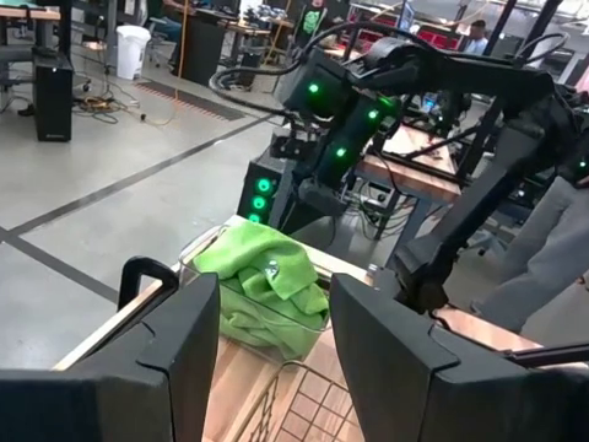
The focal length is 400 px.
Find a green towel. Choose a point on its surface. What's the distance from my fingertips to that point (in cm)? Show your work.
Where the fingertips would meet: pixel (279, 294), depth: about 11.0 cm
Green towel: pixel (274, 301), depth: about 56.0 cm
Forward = object depth - fingertip depth = 56.0 - 11.0 = 45.0 cm
Right of the fingertips: about 3.4 cm
Down from the fingertips: about 8.9 cm
Total distance = sqrt(forward^2 + right^2 + down^2) = sqrt(45.0^2 + 3.4^2 + 8.9^2) = 46.0 cm
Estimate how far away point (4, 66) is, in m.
3.210
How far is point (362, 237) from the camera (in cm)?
280.4
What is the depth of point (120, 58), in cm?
491.6
